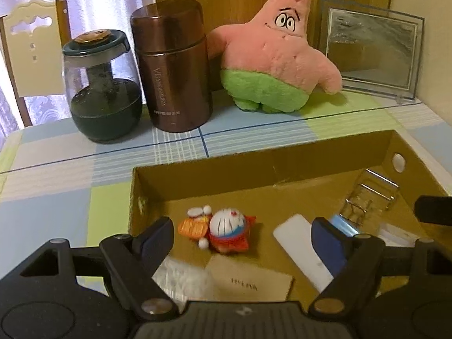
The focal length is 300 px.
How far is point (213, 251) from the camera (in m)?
0.298
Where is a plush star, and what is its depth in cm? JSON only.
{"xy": [276, 50], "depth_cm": 41.4}
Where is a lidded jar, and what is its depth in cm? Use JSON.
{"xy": [104, 89], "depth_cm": 40.5}
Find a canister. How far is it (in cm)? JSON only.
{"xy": [175, 66], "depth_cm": 39.9}
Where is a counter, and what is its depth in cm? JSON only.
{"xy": [55, 184], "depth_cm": 36.3}
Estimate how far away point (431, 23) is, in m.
0.457
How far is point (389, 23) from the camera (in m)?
0.480
